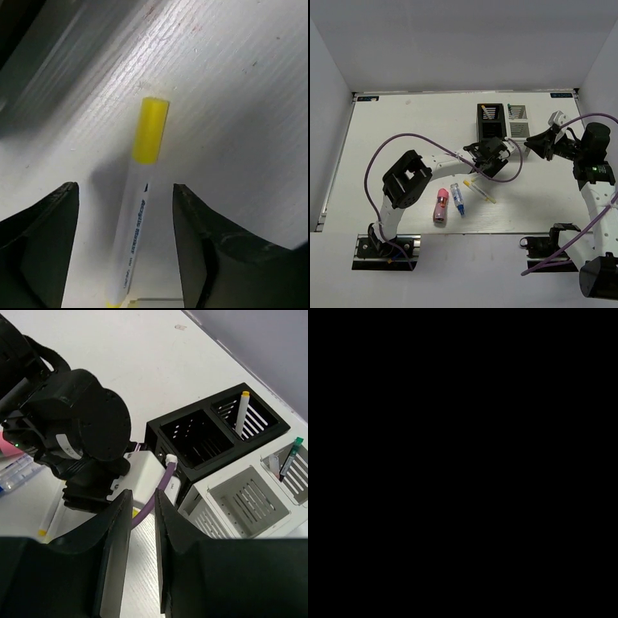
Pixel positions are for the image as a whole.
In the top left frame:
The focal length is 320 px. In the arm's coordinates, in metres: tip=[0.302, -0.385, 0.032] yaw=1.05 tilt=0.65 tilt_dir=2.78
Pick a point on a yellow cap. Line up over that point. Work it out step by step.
Yellow cap: pixel (150, 131)
Where the gripper would land: (129, 179)
Error right in the image ~ 0.011 m
Error up in the image ~ 0.027 m
Image right, in the arm's axes = (cos(yaw), sin(yaw)) = (cos(1.05), sin(1.05)) = (0.498, 0.867)
Image up, in the arm's axes = (-sin(yaw), cos(yaw)) = (-0.867, 0.498)
Move = error right * image right + error up * image up = 0.011 * (0.498, 0.867) + 0.027 * (-0.867, 0.498) = (-0.018, 0.023) m
New position = tip + move = (0.302, -0.385) + (-0.018, 0.023) = (0.284, -0.362) m
Distance to move = sqrt((-0.018)**2 + 0.023**2) = 0.029 m
Already lined up (within 0.02 m)? 0.029 >= 0.02, so no
